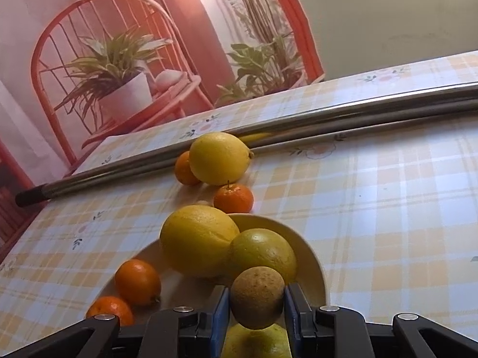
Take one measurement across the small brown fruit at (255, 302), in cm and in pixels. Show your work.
Actual size ≈ 2.5 cm
Opposite edges: (251, 329), (261, 266)
Apparent size = √((261 - 251)² + (329 - 266)²) = 64 px
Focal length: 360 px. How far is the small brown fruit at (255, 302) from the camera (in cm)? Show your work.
Distance = focal length · actual size / apparent size = 360 · 2.5 / 64 = 14.1 cm
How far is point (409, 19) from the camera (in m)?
1.15
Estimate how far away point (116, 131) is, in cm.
83.8
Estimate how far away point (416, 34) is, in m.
1.18
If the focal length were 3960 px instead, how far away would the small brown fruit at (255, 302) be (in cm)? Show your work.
Distance = focal length · actual size / apparent size = 3960 · 2.5 / 64 = 154.7 cm
